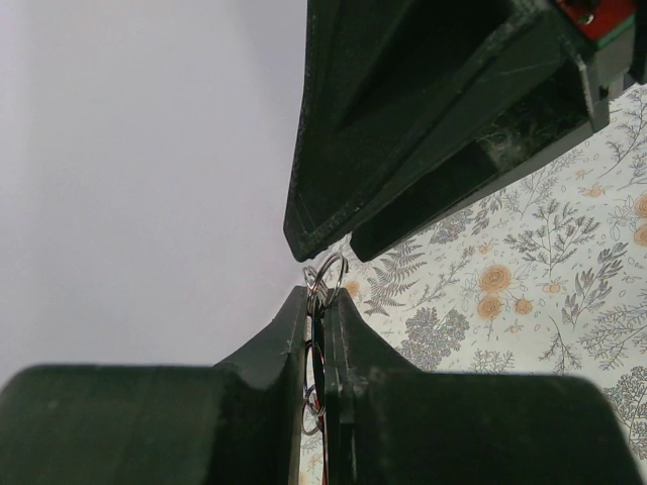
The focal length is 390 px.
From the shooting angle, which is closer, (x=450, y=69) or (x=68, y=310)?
(x=450, y=69)

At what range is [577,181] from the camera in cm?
49.4

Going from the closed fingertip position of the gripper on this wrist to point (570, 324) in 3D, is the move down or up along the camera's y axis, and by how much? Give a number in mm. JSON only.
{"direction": "down", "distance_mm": 60}

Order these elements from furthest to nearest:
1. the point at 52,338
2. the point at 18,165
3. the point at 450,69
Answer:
the point at 52,338 → the point at 18,165 → the point at 450,69

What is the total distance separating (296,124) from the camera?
0.707 meters

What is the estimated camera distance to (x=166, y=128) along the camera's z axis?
58.7 centimetres

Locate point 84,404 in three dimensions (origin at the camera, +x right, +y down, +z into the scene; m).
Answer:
(-0.020, 0.013, 0.031)

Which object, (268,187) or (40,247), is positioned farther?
(268,187)

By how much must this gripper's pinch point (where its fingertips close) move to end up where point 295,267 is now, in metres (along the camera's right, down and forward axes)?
(-0.054, 0.019, 0.606)

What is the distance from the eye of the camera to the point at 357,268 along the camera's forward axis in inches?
26.33

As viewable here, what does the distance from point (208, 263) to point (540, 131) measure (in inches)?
24.01

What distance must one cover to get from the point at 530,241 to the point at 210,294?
49.4cm

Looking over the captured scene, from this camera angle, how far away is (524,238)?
1.619 feet

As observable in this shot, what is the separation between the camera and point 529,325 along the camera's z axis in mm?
422

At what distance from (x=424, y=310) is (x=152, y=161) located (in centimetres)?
44.9

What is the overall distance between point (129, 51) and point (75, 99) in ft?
0.334

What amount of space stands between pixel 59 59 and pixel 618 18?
62.2 cm

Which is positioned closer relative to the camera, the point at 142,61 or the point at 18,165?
the point at 18,165

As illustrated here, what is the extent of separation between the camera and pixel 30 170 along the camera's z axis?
504 millimetres

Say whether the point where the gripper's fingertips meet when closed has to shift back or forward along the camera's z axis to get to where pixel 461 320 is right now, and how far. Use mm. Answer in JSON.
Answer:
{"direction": "forward", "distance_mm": 331}

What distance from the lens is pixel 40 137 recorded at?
0.504 m

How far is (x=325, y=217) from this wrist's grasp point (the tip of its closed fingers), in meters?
0.057

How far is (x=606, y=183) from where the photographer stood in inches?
18.42

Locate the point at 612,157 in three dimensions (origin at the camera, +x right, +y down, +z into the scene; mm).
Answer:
(357, -113, 483)

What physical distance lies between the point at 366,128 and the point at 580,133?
6.4cm

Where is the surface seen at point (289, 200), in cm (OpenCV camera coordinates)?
(-1.0, -1.3, 10.7)

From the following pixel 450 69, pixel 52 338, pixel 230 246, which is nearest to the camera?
pixel 450 69
